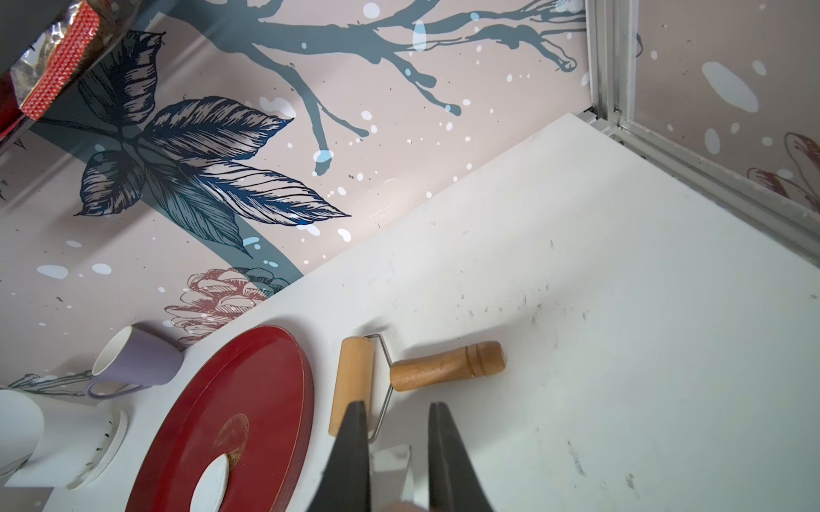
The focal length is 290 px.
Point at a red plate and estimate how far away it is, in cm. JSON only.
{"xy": [240, 413], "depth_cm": 41.3}
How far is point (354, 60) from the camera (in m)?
0.375
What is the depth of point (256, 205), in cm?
46.3
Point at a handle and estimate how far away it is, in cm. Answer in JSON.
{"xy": [471, 361], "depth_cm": 27.1}
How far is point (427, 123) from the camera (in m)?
0.439
